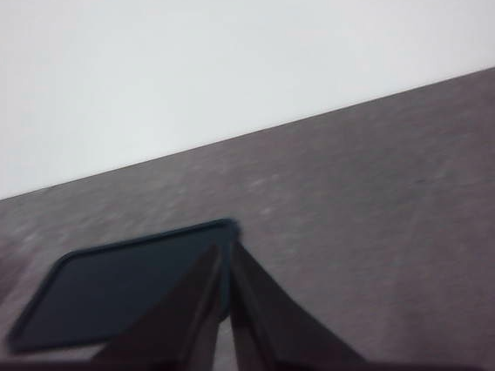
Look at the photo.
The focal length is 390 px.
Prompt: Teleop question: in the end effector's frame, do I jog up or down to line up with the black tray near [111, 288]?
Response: down

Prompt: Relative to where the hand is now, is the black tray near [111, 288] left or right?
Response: left

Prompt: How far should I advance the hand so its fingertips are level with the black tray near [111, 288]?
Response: roughly 10.8 in

